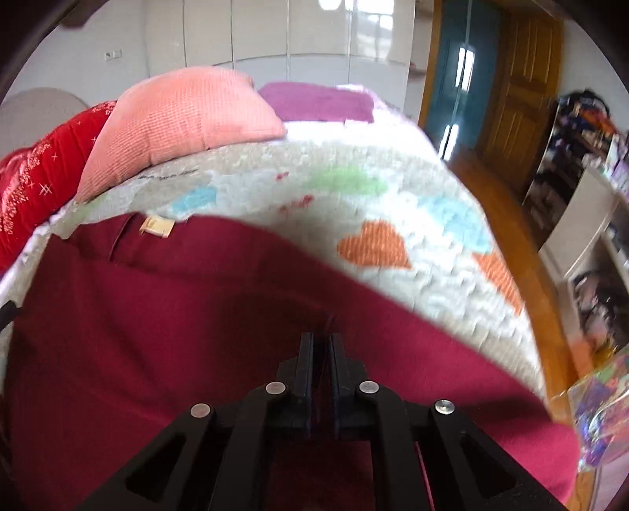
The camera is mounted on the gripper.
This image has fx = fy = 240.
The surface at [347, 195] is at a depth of 0.238 m.
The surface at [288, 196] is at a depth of 0.241 m.
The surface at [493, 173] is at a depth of 1.774 m.
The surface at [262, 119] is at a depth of 0.339 m.
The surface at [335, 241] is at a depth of 0.198 m.
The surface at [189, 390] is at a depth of 0.116 m.
